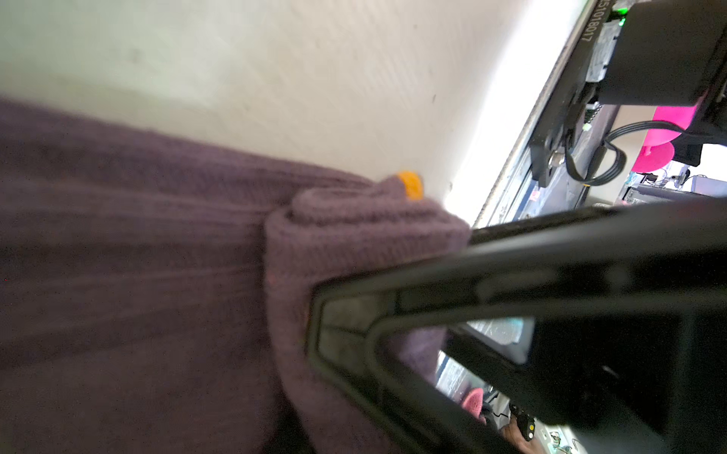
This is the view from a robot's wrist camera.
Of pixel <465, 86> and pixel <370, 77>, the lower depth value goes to pixel <370, 77>.
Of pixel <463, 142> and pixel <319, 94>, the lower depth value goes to pixel <319, 94>.
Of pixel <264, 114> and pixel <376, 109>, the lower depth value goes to pixel <264, 114>.
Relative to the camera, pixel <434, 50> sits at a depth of 8 cm.
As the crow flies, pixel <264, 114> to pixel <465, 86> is 8 cm.
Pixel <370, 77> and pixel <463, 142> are 7 cm apart.
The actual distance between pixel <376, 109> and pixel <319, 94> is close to 2 cm.
